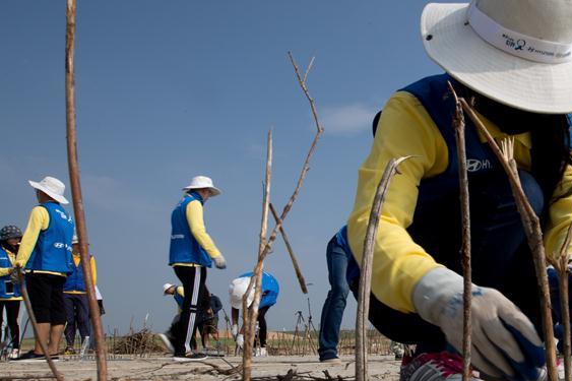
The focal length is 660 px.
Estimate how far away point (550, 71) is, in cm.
113.6
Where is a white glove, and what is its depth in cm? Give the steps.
Position in the image: (487, 324)
Endpoints: (420, 279), (541, 370)
Apparent size = sqrt((541 - 420)**2 + (370 - 279)**2) = 151 px
True size ~ 20.7 cm
Distance from the camera = focal length * true size / apparent size = 660 * 20.7 / 151 = 90.5 cm
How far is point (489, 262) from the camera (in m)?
1.516
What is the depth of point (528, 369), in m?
0.902
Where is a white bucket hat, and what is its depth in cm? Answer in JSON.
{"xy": [523, 35], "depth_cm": 113.1}
